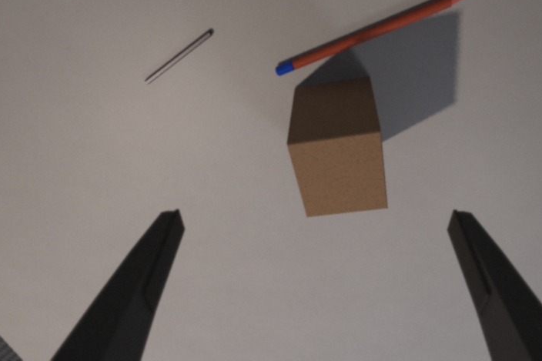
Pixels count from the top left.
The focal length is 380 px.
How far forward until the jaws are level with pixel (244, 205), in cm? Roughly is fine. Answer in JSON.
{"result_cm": 19}
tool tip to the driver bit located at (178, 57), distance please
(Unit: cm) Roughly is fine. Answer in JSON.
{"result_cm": 22}
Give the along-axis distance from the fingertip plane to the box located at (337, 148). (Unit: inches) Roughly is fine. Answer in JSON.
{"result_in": 4}
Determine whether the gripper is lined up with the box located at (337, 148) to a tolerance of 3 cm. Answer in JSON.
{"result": false}
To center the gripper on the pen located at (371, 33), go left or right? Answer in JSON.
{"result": "right"}
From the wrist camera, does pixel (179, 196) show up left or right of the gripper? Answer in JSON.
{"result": "left"}
